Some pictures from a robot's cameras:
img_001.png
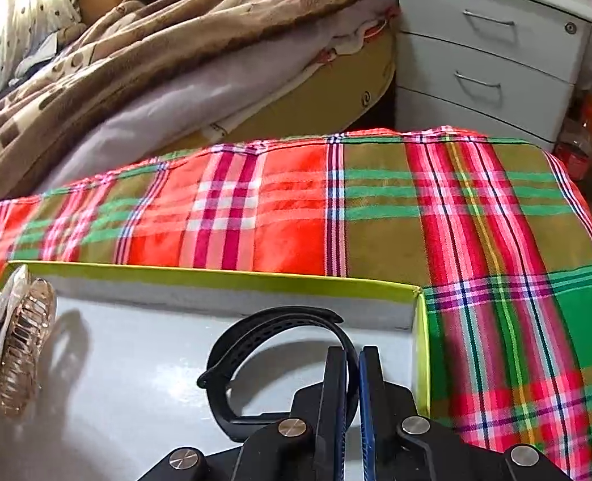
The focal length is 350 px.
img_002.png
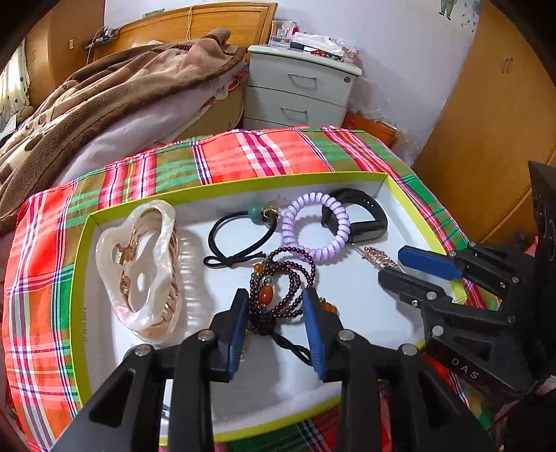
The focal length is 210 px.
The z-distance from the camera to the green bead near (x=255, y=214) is 16.4 centimetres.
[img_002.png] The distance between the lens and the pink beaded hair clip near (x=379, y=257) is 16.3 centimetres.
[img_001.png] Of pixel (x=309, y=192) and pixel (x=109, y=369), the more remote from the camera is pixel (x=309, y=192).
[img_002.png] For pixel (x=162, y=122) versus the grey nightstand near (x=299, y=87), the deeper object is the grey nightstand near (x=299, y=87).
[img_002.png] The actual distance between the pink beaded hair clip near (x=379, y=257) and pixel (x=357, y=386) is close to 13.1 centimetres.
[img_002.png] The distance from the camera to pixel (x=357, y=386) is 5.1 centimetres.
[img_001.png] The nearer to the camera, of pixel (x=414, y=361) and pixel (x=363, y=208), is pixel (x=414, y=361).
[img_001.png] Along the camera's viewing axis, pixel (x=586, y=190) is 74.0 centimetres out.
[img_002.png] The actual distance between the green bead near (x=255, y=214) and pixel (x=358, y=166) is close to 16.0 centimetres.
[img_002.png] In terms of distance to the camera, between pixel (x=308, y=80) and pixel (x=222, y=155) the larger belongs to pixel (x=308, y=80).
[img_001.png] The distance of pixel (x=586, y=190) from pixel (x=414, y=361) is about 100.7 centimetres.
